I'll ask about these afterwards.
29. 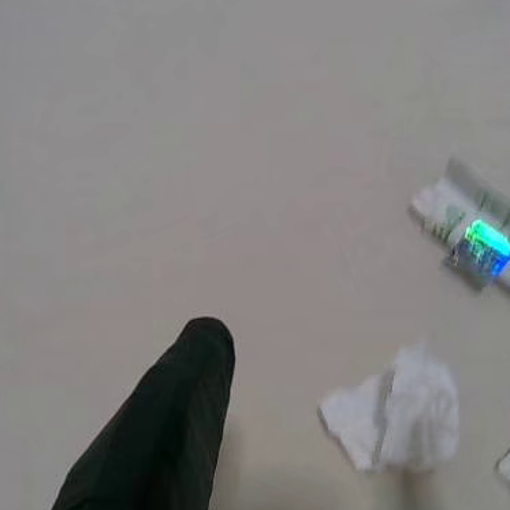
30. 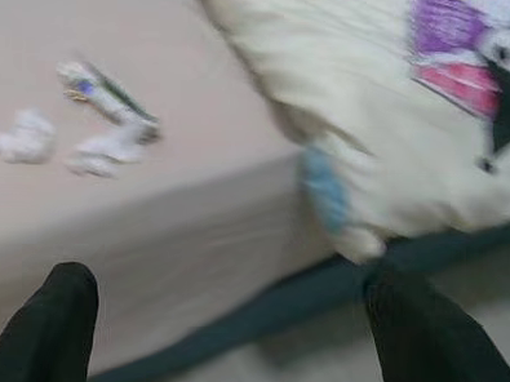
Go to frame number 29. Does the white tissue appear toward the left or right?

right

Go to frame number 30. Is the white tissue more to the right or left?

left

